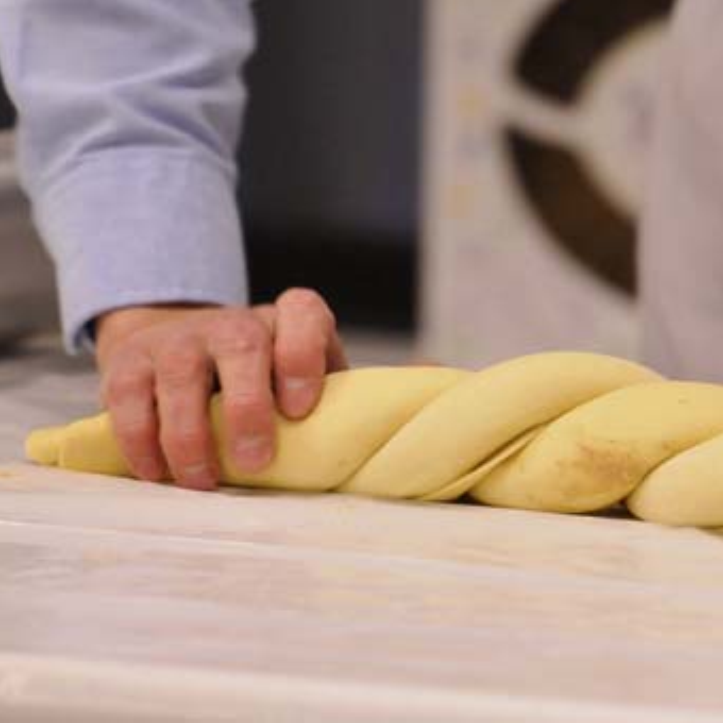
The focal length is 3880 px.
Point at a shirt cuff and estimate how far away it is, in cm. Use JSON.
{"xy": [141, 234], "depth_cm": 172.0}
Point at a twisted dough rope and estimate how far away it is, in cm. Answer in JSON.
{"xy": [615, 456], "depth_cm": 153.9}
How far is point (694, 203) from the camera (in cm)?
200.4
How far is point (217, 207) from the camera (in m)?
1.760
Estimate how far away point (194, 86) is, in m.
1.788
